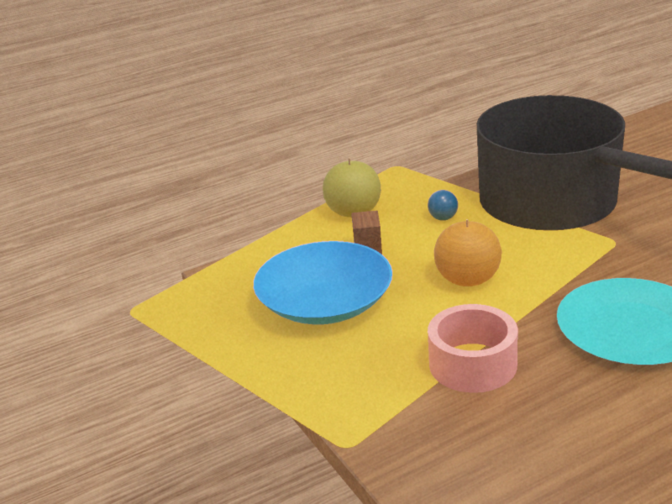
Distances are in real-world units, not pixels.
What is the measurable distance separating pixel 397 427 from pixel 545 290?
30.1 cm

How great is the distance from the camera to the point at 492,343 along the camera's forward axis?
1078mm

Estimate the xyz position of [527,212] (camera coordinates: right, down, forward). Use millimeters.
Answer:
(258, -53, 1286)

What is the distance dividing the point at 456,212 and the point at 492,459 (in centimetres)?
47.4

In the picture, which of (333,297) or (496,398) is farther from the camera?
(333,297)

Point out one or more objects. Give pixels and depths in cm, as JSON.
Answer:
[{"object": "block", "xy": [367, 229], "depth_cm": 123.9}, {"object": "ball", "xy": [443, 205], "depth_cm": 131.0}]

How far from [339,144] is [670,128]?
162.1 cm

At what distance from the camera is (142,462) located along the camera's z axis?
186.8 cm

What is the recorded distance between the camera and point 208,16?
4370mm

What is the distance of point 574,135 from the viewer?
1.407 m

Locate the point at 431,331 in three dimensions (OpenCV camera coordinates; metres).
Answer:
(0.104, 0.086, 1.037)

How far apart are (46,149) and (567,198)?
2357mm

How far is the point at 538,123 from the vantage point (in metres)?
1.415

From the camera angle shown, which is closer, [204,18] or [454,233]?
[454,233]

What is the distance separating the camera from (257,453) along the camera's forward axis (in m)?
1.862

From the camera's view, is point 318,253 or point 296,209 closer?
point 318,253

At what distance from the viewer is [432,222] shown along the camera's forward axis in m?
1.337

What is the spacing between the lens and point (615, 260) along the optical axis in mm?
1214
